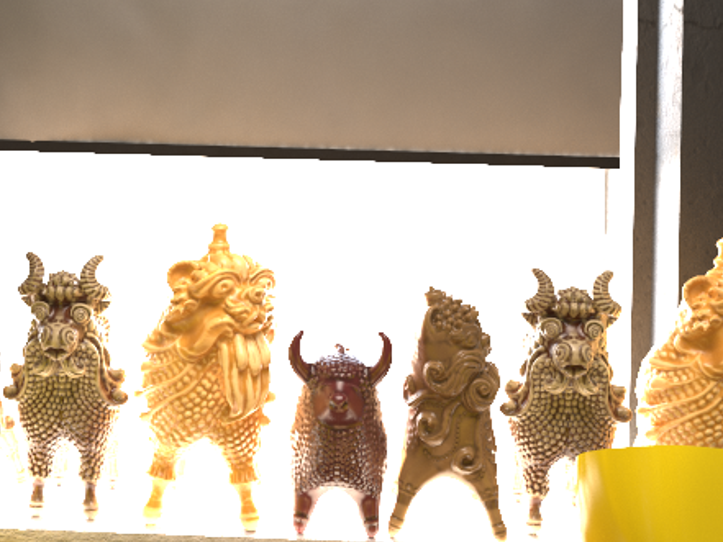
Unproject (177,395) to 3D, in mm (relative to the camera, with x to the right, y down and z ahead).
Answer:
(-382, 257, 3045)

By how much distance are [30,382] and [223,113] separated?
3.04 ft

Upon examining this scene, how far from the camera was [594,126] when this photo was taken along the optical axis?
3.75 meters

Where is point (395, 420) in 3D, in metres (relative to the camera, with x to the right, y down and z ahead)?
(0.09, 0.40, 4.07)

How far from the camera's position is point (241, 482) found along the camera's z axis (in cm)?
314

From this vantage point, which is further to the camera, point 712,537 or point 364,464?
point 364,464

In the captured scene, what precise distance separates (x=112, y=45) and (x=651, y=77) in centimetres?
137

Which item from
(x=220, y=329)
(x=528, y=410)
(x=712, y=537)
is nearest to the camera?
(x=712, y=537)

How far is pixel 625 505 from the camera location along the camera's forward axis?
2511mm

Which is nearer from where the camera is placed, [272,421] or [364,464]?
[364,464]

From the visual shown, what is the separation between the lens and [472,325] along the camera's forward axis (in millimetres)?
3121

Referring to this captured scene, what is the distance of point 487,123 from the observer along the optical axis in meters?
3.73

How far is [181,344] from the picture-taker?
3.03 metres

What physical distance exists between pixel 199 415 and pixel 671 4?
155 cm

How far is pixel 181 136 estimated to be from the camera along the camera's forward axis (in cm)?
366

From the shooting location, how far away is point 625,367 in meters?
3.87

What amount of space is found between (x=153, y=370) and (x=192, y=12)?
1027 millimetres

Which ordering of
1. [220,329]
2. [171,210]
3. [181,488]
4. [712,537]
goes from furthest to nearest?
1. [171,210]
2. [181,488]
3. [220,329]
4. [712,537]

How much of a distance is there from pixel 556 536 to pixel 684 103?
3.47 feet

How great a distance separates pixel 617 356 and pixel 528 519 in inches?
31.8

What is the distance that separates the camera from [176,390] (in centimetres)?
305

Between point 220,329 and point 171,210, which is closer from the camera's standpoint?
point 220,329

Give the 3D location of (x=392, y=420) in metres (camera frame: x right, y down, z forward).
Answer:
(0.08, 0.40, 4.07)
